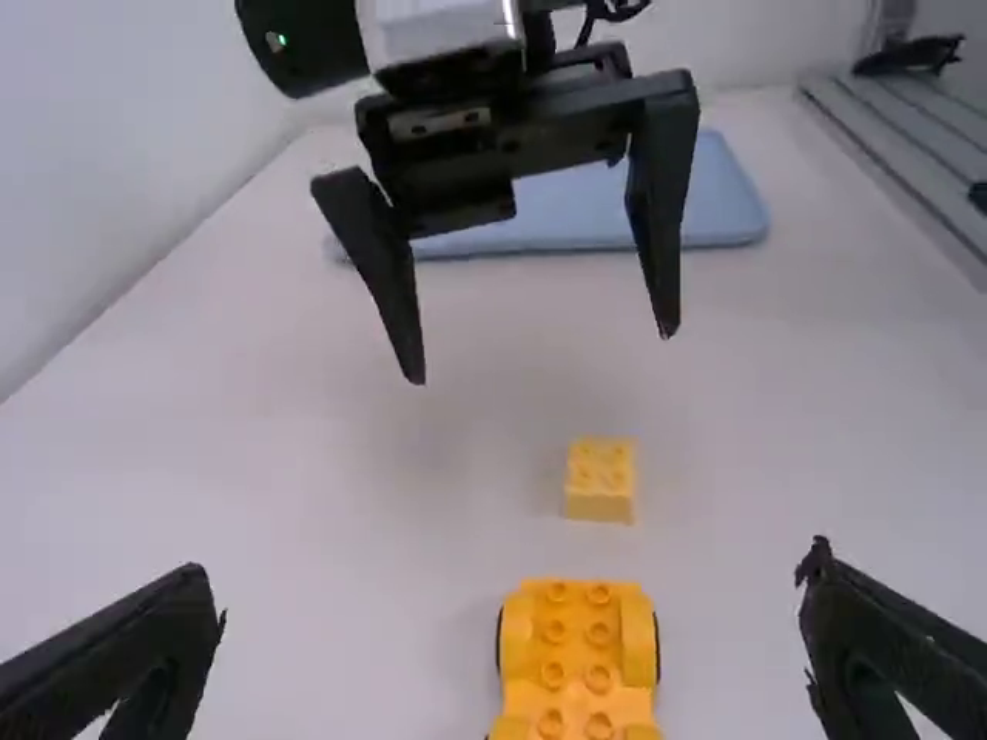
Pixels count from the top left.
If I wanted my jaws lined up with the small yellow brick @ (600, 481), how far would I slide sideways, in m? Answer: Right: 0.044 meters.
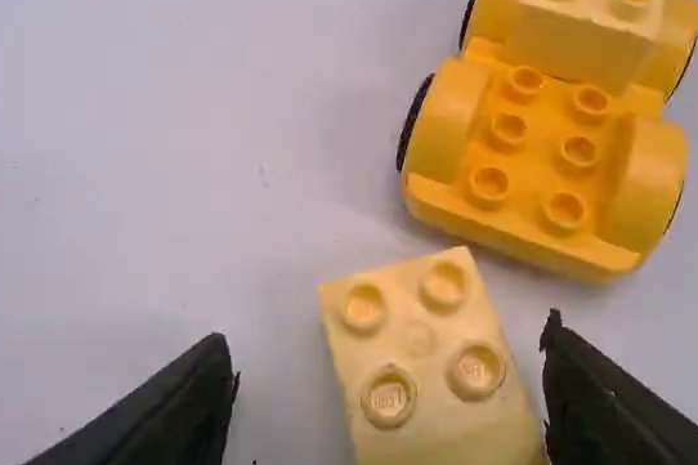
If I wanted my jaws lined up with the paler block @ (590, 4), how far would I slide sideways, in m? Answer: Right: 0.047 meters.
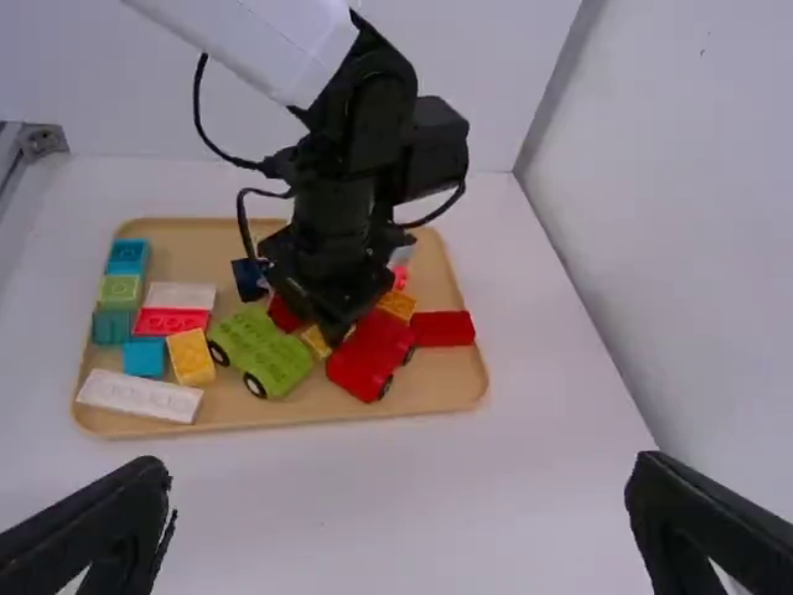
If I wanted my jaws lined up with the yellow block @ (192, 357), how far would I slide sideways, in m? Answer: Left: 0.188 meters.
